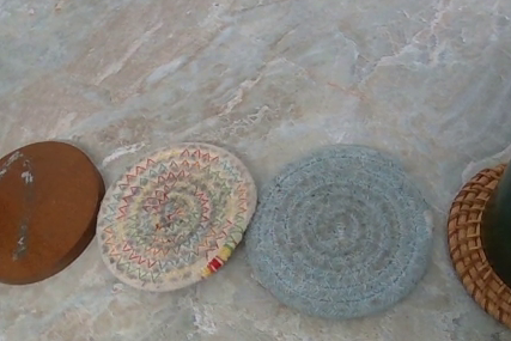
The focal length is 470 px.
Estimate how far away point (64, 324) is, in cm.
29.2
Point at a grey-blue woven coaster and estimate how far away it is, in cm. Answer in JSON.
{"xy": [339, 229], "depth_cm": 26.6}
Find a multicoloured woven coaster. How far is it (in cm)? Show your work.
Pixel: (175, 214)
Edge pixels: (106, 263), (247, 169)
Size in the image = √((247 - 106)² + (263 - 169)²) = 169 px
True size ≈ 10.6 cm
Distance = focal length · true size / size in the image = 470 · 10.6 / 169 = 29.5 cm
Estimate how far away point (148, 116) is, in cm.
34.9
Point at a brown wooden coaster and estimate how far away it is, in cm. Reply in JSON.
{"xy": [31, 207], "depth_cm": 32.4}
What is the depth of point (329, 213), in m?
0.272
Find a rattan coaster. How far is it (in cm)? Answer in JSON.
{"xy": [480, 262], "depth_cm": 24.0}
